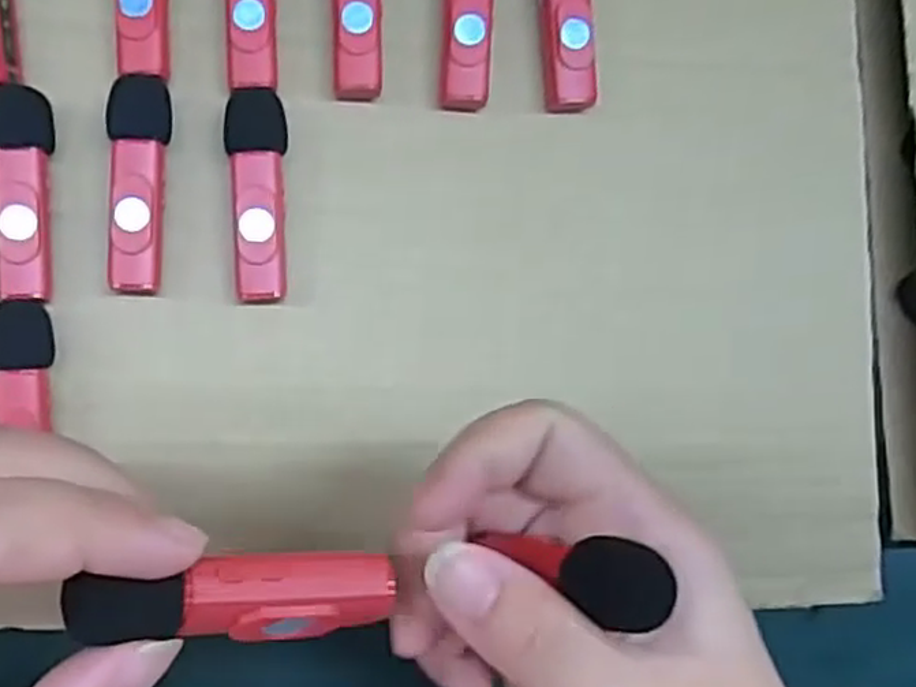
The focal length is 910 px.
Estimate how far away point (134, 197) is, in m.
0.271
